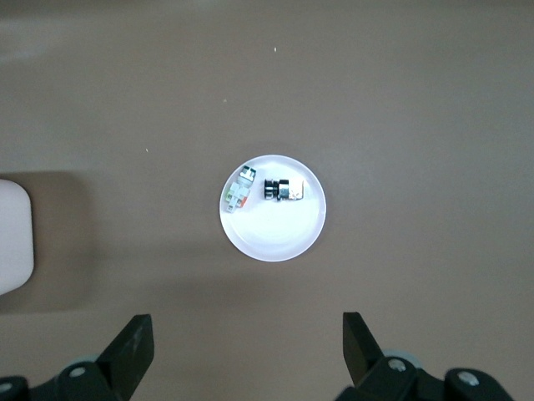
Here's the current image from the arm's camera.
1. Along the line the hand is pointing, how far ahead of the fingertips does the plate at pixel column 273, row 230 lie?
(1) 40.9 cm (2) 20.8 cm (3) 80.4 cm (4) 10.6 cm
1
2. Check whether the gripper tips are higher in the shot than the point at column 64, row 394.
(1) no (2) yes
2
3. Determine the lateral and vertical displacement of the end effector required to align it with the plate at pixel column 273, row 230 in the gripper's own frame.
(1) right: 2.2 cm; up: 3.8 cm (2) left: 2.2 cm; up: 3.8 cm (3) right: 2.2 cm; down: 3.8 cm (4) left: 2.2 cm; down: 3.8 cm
3
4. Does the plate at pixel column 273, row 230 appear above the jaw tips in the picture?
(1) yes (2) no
1
